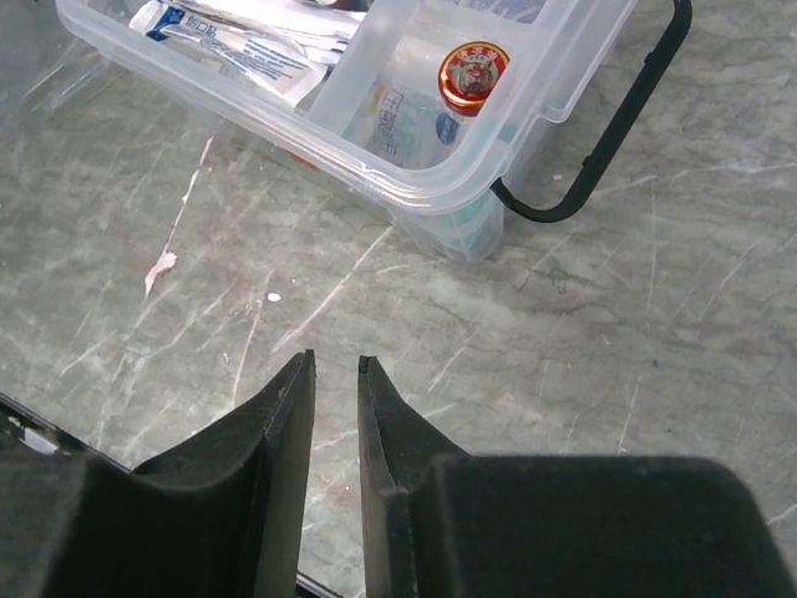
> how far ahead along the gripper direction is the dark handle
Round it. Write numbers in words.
nine centimetres
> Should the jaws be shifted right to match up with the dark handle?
yes
